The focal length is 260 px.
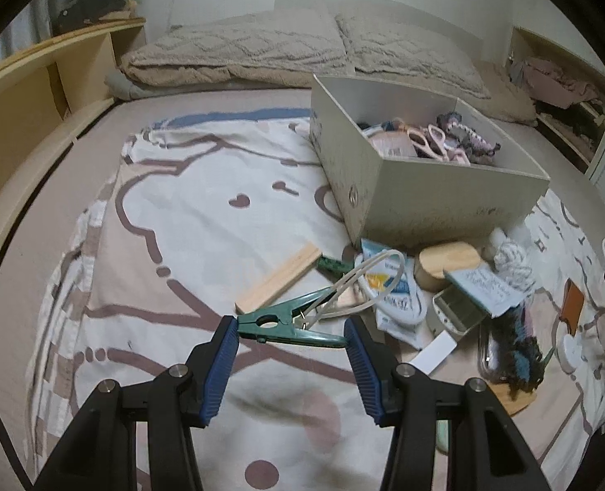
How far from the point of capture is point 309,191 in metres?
0.318

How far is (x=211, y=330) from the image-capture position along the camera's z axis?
7.38 inches

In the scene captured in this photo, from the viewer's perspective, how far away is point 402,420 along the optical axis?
0.053 meters

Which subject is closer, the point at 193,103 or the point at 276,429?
the point at 276,429

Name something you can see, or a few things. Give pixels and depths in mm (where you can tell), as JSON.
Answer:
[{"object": "clear compartment case", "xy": [457, 313]}, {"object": "blue-and-white packet", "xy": [394, 296], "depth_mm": 203}, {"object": "round wooden box", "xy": [446, 264], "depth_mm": 227}, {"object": "green clamp", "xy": [287, 324], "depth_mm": 111}, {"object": "printed blanket", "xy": [192, 222], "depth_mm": 257}, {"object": "open cream storage box", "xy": [415, 198], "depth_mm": 215}]

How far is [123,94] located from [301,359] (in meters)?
0.862

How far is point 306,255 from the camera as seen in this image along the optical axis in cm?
24.1

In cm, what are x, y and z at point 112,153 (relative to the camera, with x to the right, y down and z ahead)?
(-35.6, -18.3, 36.1)

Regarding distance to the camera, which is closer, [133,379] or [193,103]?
[133,379]

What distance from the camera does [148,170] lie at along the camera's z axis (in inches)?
11.63

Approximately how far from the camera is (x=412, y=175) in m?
0.193

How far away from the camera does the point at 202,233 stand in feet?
0.822

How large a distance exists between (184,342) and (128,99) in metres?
0.803

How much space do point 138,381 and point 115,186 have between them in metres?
0.240

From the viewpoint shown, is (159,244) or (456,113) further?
(456,113)

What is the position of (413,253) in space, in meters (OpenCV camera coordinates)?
(0.124, 0.008, 0.266)

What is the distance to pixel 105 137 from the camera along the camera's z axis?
0.408 m

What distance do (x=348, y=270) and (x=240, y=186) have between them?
179 millimetres
